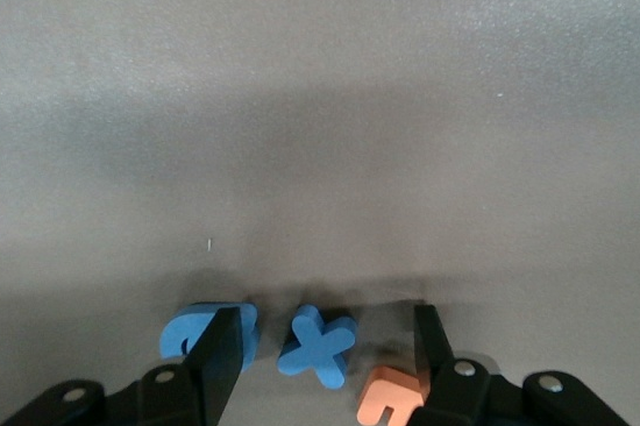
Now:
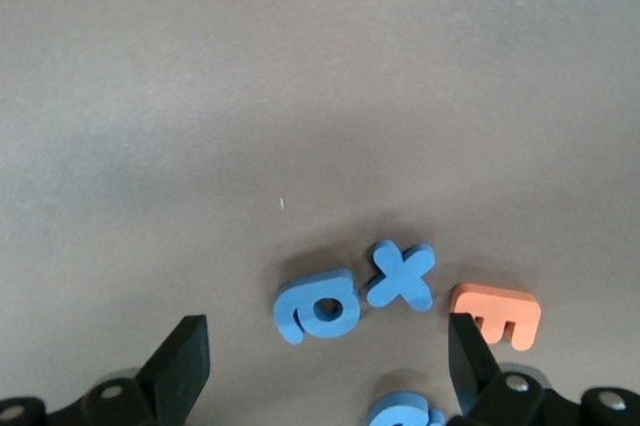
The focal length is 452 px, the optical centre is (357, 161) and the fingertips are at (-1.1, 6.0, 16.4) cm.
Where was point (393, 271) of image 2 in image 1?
[310, 342]
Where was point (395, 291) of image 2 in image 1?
[307, 363]
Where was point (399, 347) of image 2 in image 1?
[305, 419]
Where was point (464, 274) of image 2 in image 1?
[384, 358]
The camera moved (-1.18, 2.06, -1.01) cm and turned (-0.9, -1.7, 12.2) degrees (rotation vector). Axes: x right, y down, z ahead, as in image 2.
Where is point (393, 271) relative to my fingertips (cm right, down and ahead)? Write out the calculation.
In image 1: (310, 342)
Lens distortion: small
With the camera's turn undone = (310, 342) rotated by (0.9, 1.7, -12.2) degrees = (362, 338)
Disparity in y = 338 - 271 = 67 px
Pixels from centre = 338 - 161 = 177 px
Depth = (focal length × move down - pixels from centre × move ahead) / disparity = (452 × 2.06 - 177 × (-1.01)) / 67 = (931.12 - (-178.77)) / 67 = 1109.89 / 67 = 16.6 cm
Right of the camera = (x - centre x) × depth / focal length = (393 - 357) × 16.6 / 452 = 1.3 cm
Down from the camera = (y - centre y) × depth / focal length = (271 - 161) × 16.6 / 452 = 4.0 cm
From the fingertips = (right, down, depth) - fingertips = (1.3, 4.0, 16.6) - (-1.1, 6.0, 16.4) = (2.4, -2.0, 0.2) cm
Would the fingertips close on that exact spot? no
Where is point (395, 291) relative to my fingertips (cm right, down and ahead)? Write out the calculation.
In image 1: (307, 363)
Lens distortion: small
With the camera's turn undone = (307, 363) rotated by (0.9, 1.7, -12.2) degrees = (363, 359)
Disparity in y = 359 - 291 = 68 px
Pixels from centre = 359 - 161 = 198 px
Depth = (focal length × move down - pixels from centre × move ahead) / disparity = (452 × 2.06 - 198 × (-1.01)) / 68 = (931.12 - (-199.98)) / 68 = 1131.1 / 68 = 16.6 cm
Right of the camera = (x - centre x) × depth / focal length = (395 - 357) × 16.6 / 452 = 1.4 cm
Down from the camera = (y - centre y) × depth / focal length = (291 - 161) × 16.6 / 452 = 4.8 cm
From the fingertips = (right, down, depth) - fingertips = (1.4, 4.8, 16.6) - (-1.1, 6.0, 16.4) = (2.5, -1.2, 0.2) cm
Would the fingertips close on that exact spot? maybe
